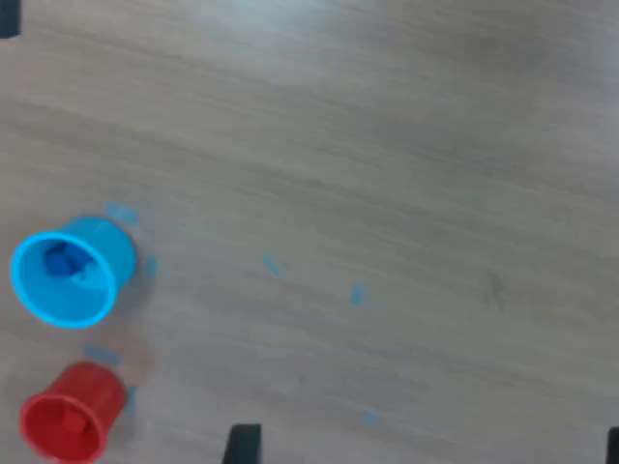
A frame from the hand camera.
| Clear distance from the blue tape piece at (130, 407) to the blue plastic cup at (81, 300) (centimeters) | 12 |
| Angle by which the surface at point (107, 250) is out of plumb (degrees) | 7 |
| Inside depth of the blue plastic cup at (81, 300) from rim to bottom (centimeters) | 7 |
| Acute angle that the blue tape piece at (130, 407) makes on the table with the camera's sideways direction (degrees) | 85 |
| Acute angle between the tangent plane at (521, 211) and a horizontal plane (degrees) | 0 |
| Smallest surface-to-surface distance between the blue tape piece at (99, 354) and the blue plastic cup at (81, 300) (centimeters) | 7 |
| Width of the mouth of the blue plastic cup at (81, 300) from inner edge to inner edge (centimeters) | 9 |
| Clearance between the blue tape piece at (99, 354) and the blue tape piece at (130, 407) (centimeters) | 3 |
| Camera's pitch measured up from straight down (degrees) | 22 |
